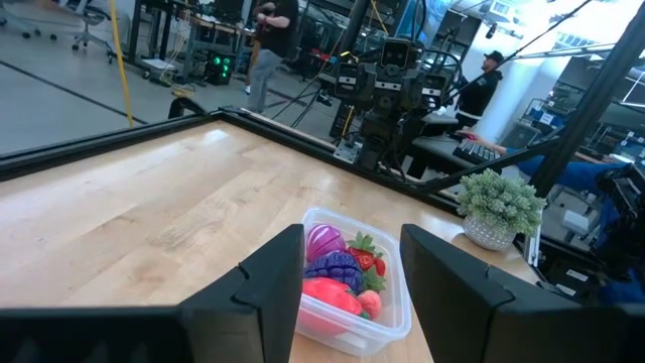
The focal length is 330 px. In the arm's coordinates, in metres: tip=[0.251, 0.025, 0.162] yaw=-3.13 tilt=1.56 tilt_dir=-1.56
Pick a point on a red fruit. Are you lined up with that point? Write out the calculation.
Red fruit: at (379, 262)
Where the gripper would land if lowered vertically: below the picture
Gap right in the picture ≈ 0.099 m
Gap up in the picture ≈ 0.216 m
Picture right, in the arm's axes = (cos(yaw), sin(yaw)) = (cos(-3.13), sin(-3.13)) = (-1.000, -0.012)
Picture up, in the arm's axes = (-sin(yaw), cos(yaw)) = (0.012, -1.000)
Move = gap right · picture right + gap up · picture up = 0.099 · (-1.000, -0.012) + 0.216 · (0.012, -1.000) = (-0.096, -0.217) m
New position = tip + move = (0.251, 0.025) + (-0.096, -0.217) = (0.155, -0.192) m
Length of the move = √((-0.096)² + (-0.217)²) = 0.237 m
Lined up (within 0.02 m)? 0.237 ≥ 0.02, so no
